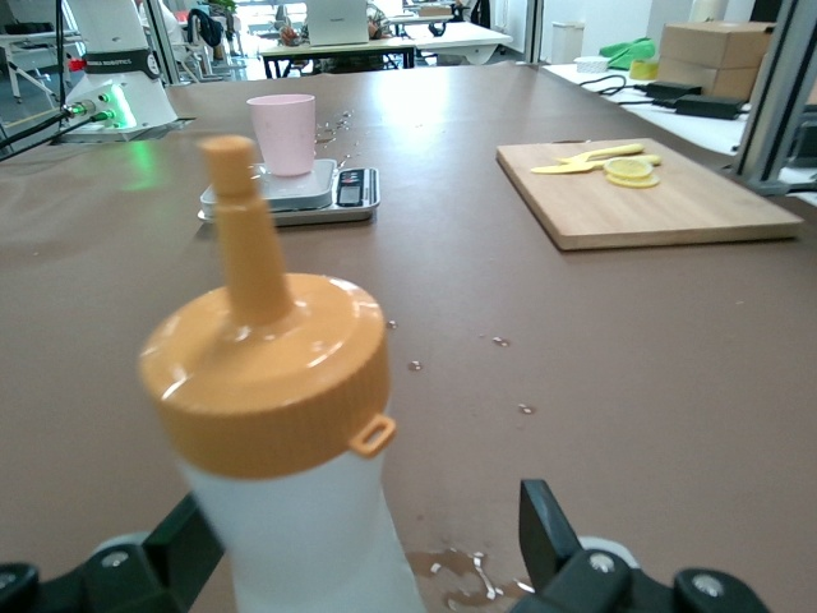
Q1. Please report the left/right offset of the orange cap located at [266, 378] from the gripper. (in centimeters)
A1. 1.4 centimetres left.

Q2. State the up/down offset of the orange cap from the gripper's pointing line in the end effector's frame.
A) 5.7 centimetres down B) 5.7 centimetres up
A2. B) 5.7 centimetres up

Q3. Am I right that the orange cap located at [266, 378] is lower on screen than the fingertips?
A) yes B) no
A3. B) no

